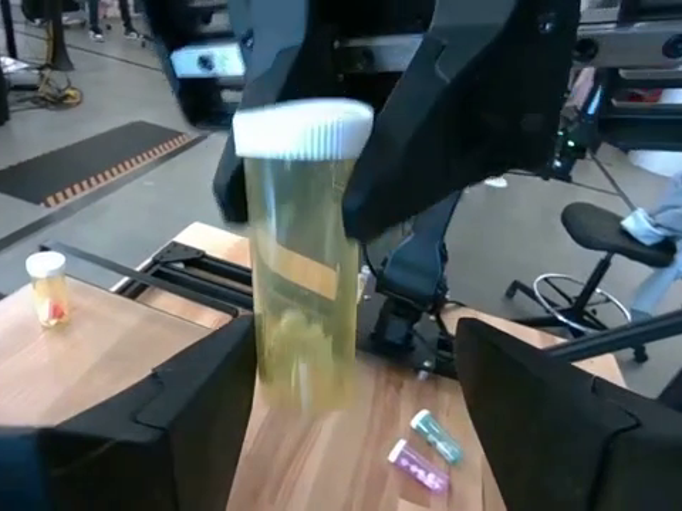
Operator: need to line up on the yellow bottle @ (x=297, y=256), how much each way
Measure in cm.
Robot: left: 1.6; up: 2.3
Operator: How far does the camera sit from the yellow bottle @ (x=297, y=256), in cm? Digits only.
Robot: 9.8
